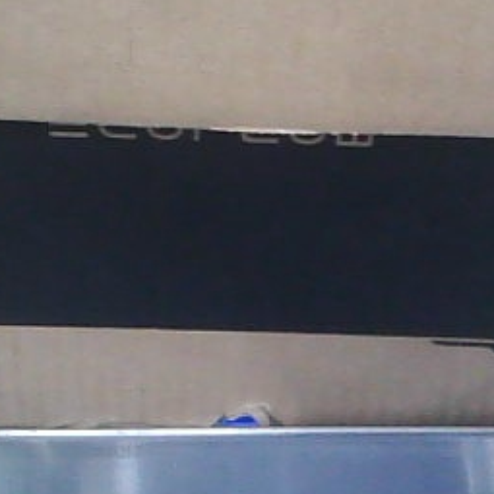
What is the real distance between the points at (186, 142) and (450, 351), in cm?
10.4
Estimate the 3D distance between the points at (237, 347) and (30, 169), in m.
0.082
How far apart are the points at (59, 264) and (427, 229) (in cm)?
10.2
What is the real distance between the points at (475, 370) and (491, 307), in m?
0.025
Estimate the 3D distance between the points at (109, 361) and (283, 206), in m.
0.074
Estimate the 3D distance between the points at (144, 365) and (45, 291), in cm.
3.9
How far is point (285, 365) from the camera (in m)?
0.286
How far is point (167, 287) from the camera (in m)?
0.271
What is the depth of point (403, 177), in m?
0.253
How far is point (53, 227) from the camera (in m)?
0.259
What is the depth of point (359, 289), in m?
0.272
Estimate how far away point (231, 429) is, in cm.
29.6
